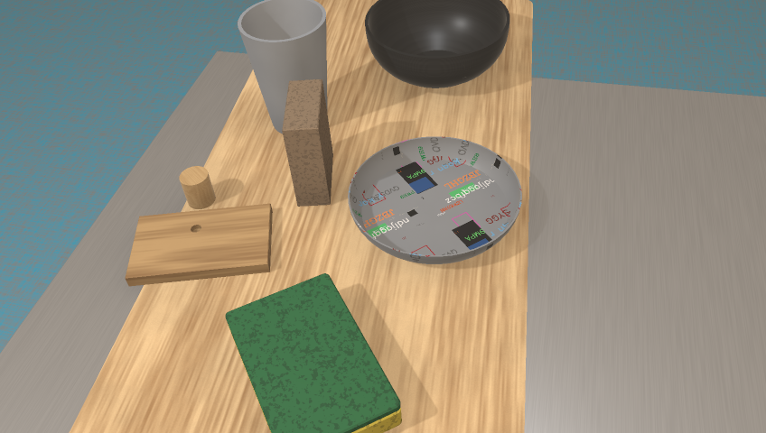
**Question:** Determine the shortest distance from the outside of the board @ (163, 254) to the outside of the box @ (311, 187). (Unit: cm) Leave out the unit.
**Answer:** 2.0

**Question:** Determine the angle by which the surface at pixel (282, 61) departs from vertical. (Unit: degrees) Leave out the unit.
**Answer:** 6

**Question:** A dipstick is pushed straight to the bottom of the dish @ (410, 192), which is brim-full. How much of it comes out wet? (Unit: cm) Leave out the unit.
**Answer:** 1.7

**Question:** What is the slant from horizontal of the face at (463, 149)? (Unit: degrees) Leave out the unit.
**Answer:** 69

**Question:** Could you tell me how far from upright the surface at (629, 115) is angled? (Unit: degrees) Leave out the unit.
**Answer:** 90

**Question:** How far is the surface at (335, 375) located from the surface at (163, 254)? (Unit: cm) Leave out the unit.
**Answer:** 17.8

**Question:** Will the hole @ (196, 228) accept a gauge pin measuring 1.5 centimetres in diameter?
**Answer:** No

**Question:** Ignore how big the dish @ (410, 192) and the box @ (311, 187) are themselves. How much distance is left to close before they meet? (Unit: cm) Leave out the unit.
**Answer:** 1.8

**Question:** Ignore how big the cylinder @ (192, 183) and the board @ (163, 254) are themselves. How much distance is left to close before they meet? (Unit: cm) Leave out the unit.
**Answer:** 1.1

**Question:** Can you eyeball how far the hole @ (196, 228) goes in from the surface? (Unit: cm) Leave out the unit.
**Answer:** 0.4

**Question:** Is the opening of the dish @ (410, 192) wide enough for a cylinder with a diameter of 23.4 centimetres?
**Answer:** No

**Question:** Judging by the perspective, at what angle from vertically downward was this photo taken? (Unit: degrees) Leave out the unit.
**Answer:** 44

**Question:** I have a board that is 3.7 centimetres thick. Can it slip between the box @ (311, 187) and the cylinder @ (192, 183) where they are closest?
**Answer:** Yes

